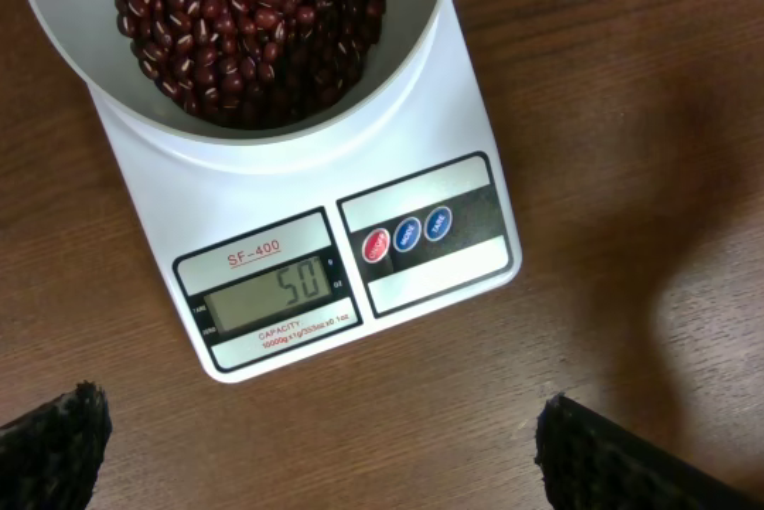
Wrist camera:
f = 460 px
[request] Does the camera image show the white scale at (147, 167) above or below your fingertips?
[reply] The white scale at (147, 167) appears above the fingertips in the camera image.
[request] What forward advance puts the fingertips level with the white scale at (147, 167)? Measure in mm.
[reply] About 111mm.
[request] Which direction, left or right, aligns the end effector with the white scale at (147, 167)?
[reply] Left, no doubt.
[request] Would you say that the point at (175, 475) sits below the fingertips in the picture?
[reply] Yes.
